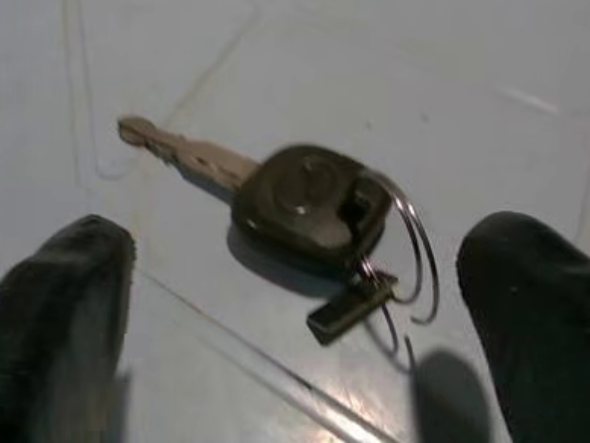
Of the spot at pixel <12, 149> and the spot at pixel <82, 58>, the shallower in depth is the spot at pixel <12, 149>.
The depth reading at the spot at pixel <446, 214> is 149 mm.
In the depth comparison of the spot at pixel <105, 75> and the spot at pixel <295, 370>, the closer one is the spot at pixel <295, 370>.
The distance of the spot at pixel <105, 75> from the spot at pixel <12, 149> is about 36 mm.
